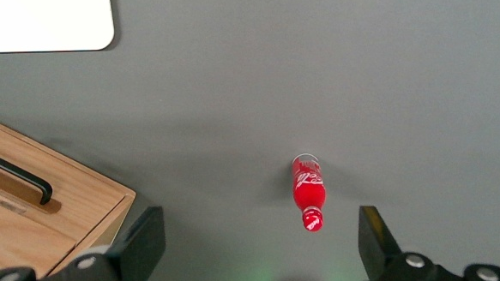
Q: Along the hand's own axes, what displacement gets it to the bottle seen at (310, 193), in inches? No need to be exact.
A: right by 2 inches, then down by 5 inches, then forward by 13 inches
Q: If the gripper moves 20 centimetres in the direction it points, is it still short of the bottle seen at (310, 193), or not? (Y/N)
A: Y
